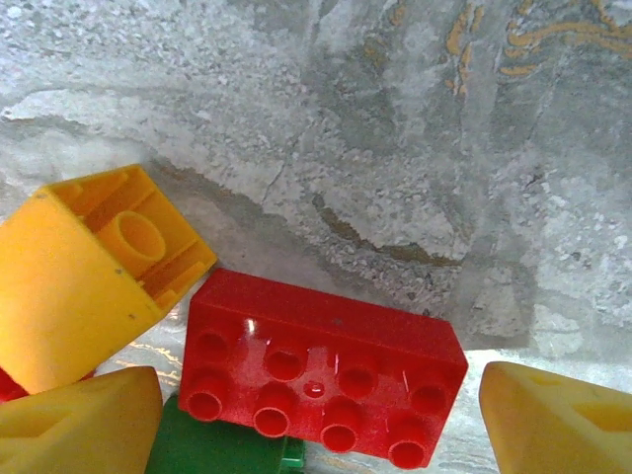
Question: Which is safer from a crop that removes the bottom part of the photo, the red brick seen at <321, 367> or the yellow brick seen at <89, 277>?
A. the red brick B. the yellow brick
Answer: B.

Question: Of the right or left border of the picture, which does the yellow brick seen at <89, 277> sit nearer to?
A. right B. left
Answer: B.

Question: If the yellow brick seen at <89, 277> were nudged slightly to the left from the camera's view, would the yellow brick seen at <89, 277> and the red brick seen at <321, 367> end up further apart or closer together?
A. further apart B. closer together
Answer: A.

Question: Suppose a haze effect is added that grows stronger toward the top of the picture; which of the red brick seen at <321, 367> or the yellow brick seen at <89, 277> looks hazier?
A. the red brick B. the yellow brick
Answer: B.

